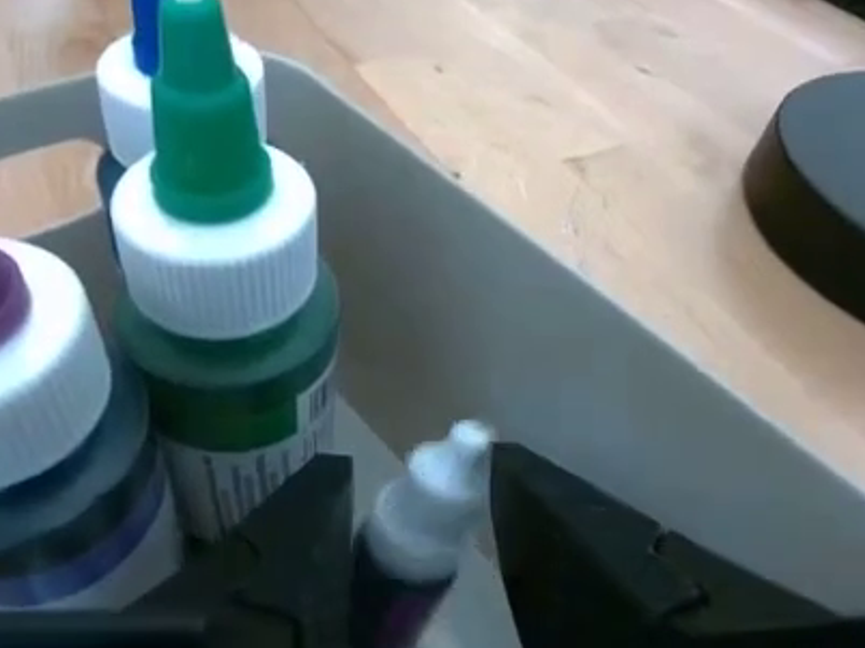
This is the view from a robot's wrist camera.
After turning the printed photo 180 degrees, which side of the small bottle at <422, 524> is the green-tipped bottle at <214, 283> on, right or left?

right

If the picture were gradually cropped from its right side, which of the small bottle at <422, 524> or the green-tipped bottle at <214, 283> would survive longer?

the green-tipped bottle

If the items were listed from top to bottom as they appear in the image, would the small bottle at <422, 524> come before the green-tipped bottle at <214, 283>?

no

